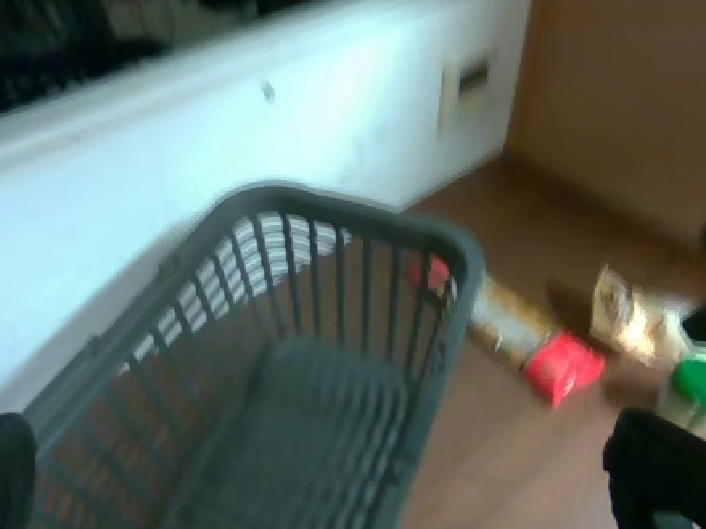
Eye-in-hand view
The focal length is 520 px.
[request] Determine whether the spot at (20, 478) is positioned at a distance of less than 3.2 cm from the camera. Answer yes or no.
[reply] No.
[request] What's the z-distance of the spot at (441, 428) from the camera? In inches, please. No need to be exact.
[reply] About 27 in.
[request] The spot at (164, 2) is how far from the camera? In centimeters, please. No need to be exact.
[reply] About 67 cm.
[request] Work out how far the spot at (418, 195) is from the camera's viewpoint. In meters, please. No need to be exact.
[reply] About 1.03 m.
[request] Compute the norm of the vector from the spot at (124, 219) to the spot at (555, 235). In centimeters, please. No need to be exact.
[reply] About 72 cm.
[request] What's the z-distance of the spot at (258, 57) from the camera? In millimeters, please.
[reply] About 637 mm.
